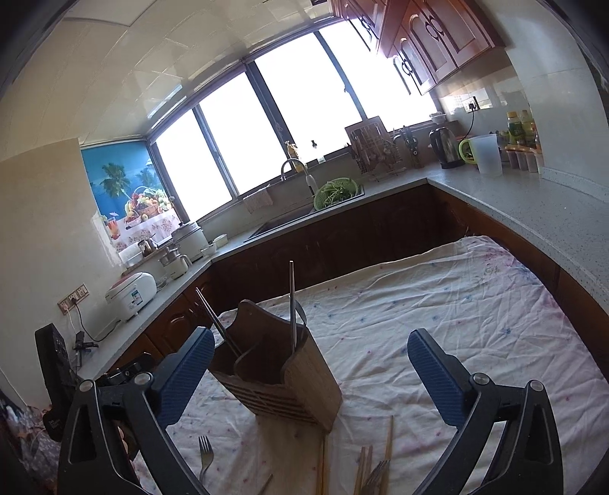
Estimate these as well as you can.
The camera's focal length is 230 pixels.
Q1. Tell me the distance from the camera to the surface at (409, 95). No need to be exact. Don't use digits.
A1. One hundred twenty-seven centimetres.

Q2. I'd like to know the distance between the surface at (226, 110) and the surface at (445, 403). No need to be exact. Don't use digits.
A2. Two hundred thirty-six centimetres.

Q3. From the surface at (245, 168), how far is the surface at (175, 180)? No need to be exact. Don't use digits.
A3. Eighty-six centimetres.

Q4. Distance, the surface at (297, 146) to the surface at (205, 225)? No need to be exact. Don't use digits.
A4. One hundred thirteen centimetres.

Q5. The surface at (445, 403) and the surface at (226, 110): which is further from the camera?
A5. The surface at (226, 110).

